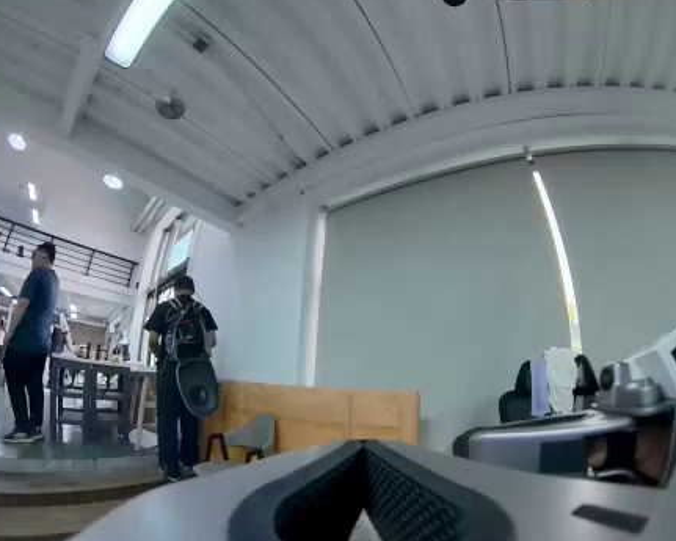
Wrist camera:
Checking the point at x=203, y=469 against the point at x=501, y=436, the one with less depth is the point at x=501, y=436.
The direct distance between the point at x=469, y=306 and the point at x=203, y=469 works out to 1.9 m.
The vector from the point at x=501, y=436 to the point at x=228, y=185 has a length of 2.8 m.
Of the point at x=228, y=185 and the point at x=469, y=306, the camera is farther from the point at x=228, y=185.
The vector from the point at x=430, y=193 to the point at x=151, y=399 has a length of 3.0 m.
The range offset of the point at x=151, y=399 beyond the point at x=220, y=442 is 0.4 m.
